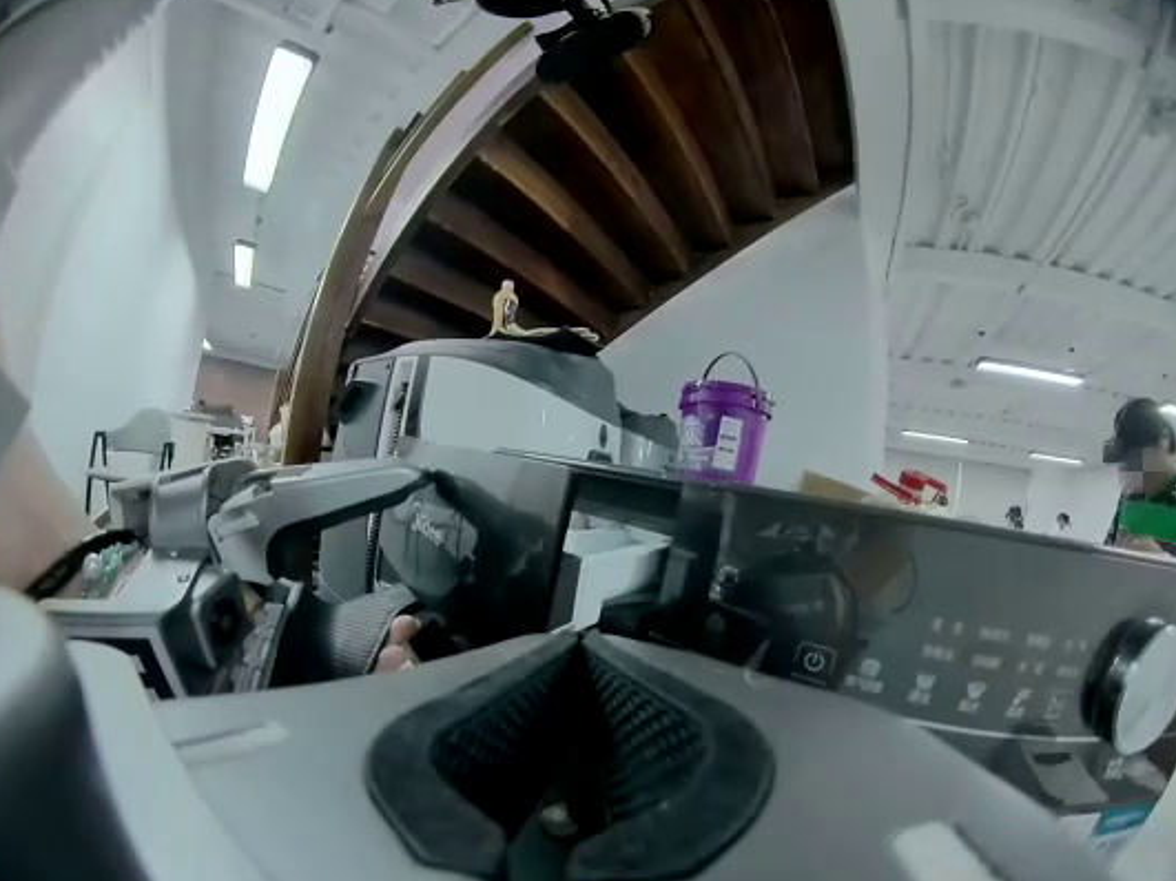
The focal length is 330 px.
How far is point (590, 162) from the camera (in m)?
0.955
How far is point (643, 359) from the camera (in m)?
1.759
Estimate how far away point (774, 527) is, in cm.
14.7
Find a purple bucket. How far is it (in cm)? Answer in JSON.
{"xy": [723, 426], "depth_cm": 50.5}
